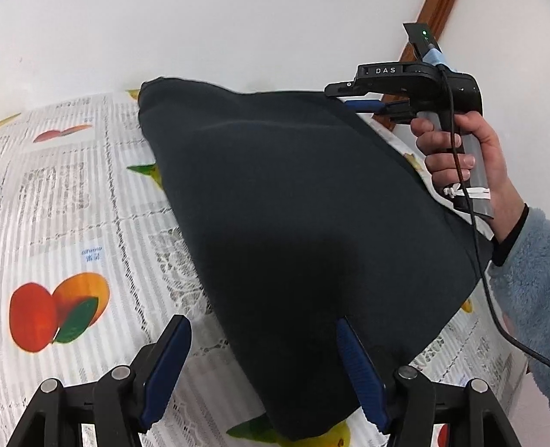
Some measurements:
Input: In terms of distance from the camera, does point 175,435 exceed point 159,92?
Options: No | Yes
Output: No
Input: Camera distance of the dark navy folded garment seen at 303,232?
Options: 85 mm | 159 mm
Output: 159 mm
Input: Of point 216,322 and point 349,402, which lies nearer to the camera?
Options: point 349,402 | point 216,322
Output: point 349,402
